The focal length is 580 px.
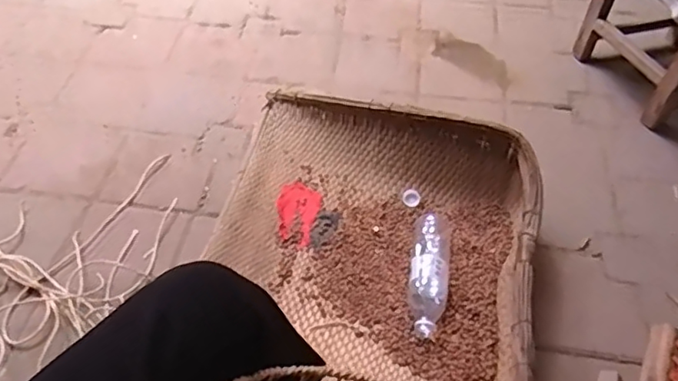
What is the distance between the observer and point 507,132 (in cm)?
107.4

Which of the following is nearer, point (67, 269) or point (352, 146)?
point (67, 269)

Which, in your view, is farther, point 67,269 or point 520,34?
point 520,34

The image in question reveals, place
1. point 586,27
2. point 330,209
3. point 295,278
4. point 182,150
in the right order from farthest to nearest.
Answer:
point 586,27, point 182,150, point 330,209, point 295,278

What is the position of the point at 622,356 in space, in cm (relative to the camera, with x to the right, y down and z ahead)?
(46.1, 27.1, 94.6)

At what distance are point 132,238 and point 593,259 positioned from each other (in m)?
0.86

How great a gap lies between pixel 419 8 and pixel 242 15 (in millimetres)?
496

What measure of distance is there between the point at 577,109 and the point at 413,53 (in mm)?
425

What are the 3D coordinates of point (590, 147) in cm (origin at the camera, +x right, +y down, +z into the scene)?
(55.5, -9.6, 128.1)

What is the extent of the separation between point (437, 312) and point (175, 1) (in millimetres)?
1162

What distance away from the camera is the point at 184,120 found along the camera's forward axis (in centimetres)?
129.7

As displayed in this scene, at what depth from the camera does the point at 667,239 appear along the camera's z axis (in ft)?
3.69

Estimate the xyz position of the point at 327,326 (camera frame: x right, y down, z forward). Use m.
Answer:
(-0.019, 0.222, 0.944)

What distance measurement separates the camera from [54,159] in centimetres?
119.1

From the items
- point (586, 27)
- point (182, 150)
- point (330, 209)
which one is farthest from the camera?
point (586, 27)

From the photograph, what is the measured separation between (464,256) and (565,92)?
23.13 inches

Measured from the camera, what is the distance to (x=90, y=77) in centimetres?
137.9

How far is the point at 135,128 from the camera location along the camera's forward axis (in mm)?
1276

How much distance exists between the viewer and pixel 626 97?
1.39 m

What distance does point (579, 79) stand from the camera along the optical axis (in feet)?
4.67

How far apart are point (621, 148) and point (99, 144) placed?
44.36 inches

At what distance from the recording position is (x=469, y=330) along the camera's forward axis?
3.066 feet
